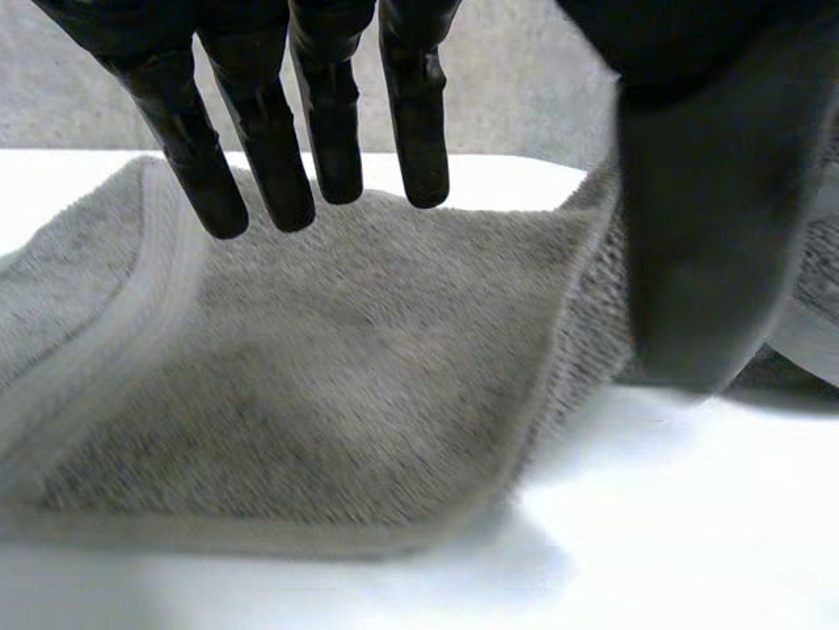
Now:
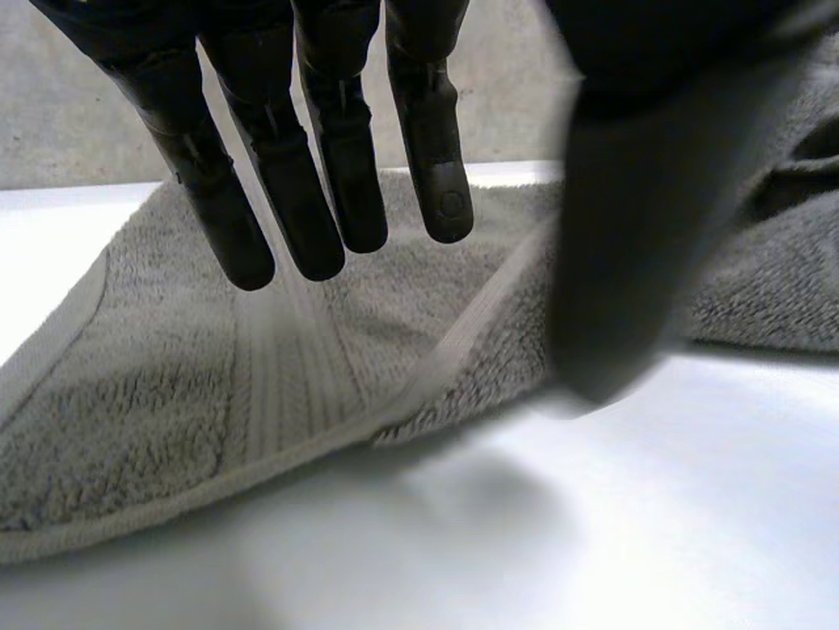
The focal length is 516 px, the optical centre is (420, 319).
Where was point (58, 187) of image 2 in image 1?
[11, 148]
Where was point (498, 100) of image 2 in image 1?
[464, 94]
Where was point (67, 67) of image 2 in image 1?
[24, 26]
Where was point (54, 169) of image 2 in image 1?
[7, 130]
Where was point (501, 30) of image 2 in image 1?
[471, 26]
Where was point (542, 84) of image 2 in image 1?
[508, 82]
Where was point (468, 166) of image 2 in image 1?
hidden
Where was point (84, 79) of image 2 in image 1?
[42, 40]
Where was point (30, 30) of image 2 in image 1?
out of view
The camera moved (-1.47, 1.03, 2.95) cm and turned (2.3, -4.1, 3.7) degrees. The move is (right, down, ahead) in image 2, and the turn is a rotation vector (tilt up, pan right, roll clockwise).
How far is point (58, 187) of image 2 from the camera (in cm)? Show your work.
Same point in image 1: (11, 148)
Lens distortion: small
Corrected for the turn = (11, 148) rotated by (-2.3, 4.1, -3.7) degrees = (63, 203)
Parallax in y = 203 - 187 = 16 px
Pixels from centre = 203 - 319 = -116 px
Depth = (focal length · move down - pixels from centre · move ahead) / parallax = (516 · 1.03 - (-116) · 2.95) / 16 = (531.48 - (-342.2)) / 16 = 873.68 / 16 = 54.6 cm
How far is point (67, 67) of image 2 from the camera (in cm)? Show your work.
Same point in image 1: (24, 26)
Lens distortion: small
Corrected for the turn = (24, 26) rotated by (-2.3, 4.1, -3.7) degrees = (71, 90)
Parallax in y = 90 - 67 = 23 px
Pixels from centre = 90 - 319 = -229 px
Depth = (focal length · move down - pixels from centre · move ahead) / parallax = (516 · 1.03 - (-229) · 2.95) / 23 = (531.48 - (-675.55)) / 23 = 1207.03 / 23 = 52.5 cm
